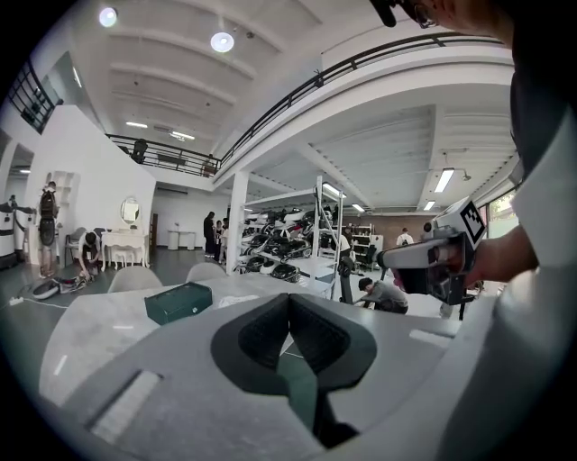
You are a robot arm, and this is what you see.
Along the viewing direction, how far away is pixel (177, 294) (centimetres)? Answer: 44.3 cm
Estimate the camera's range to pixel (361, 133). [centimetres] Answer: 172.3 cm
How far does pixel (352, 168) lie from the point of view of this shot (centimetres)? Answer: 286.5 cm
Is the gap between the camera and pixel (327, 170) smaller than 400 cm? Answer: Yep
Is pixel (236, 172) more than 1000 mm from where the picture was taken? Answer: Yep
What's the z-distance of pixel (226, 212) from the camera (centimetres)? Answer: 616.7 cm
